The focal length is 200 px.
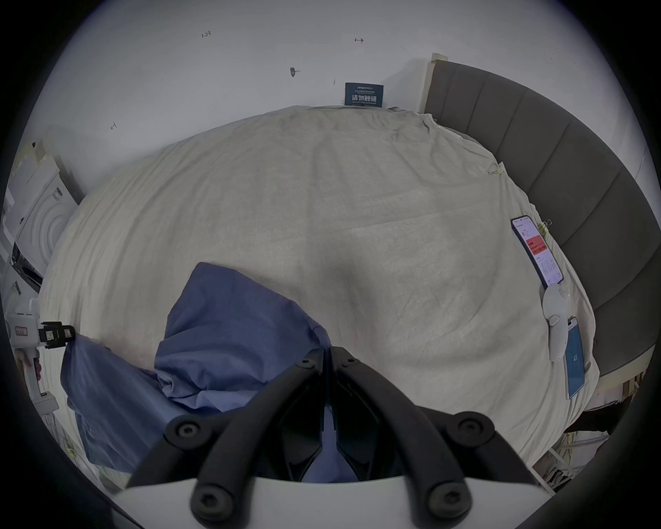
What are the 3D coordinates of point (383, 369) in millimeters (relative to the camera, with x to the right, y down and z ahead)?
(54, 106, 177)

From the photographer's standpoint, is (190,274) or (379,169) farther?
(379,169)

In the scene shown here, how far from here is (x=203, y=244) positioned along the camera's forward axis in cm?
25.1

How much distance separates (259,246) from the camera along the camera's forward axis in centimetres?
24.9

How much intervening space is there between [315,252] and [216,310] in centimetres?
13.9

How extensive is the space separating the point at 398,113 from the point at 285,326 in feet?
2.75

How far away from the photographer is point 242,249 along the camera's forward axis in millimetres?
246

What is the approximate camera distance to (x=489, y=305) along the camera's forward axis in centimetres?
20.4

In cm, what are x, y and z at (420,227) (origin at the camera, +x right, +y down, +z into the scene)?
(13.3, -5.6, 26.7)

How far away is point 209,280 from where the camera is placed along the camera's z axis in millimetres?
214

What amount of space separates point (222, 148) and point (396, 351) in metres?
0.61

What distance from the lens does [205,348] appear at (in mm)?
170

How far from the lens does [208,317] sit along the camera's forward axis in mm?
191

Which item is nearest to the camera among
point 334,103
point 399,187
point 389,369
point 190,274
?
point 389,369

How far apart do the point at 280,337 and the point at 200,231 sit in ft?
0.71

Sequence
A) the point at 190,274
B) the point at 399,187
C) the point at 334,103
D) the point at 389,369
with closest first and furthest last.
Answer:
the point at 389,369 → the point at 190,274 → the point at 399,187 → the point at 334,103

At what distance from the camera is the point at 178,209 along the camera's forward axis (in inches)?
11.54

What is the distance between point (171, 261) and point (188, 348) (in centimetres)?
14.6

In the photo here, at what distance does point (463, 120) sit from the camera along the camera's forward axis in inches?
17.37

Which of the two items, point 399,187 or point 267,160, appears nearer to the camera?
point 399,187

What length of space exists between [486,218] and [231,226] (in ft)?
1.43

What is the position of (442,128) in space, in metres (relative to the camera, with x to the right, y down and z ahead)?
(0.371, -0.453, 0.476)
